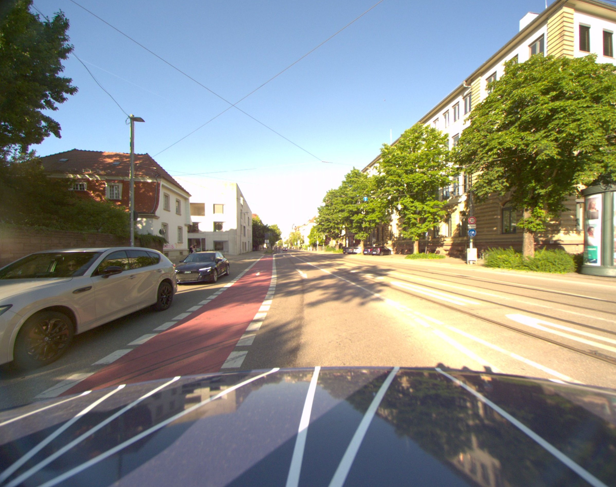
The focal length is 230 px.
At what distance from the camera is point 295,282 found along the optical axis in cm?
1088

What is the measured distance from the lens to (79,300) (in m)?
3.92

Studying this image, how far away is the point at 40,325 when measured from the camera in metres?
3.41

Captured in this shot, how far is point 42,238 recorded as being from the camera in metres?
10.6

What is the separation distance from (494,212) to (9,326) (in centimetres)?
2879

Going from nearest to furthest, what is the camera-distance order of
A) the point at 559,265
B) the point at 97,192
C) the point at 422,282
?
the point at 422,282 → the point at 559,265 → the point at 97,192

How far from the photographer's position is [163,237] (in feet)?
79.3

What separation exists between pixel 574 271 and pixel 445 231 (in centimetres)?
1756

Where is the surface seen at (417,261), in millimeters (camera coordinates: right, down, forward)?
(11282, 1884, 23516)

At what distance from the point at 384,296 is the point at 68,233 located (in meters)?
15.1

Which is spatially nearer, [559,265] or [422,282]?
[422,282]

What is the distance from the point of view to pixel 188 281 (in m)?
9.81

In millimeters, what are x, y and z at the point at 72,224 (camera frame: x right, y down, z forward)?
(-12433, -989, 13014)

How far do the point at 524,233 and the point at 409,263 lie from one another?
891 centimetres

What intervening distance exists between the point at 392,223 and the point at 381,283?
3470 cm

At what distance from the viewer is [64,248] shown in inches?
462

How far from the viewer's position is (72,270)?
509 centimetres

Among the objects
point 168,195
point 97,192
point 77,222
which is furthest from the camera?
point 168,195

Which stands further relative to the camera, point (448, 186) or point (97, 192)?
point (448, 186)

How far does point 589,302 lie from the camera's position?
20.5 ft

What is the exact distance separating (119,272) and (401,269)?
14.8 meters

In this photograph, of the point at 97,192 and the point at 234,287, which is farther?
the point at 97,192

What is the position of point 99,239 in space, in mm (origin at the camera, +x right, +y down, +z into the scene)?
(-11912, -226, 13985)
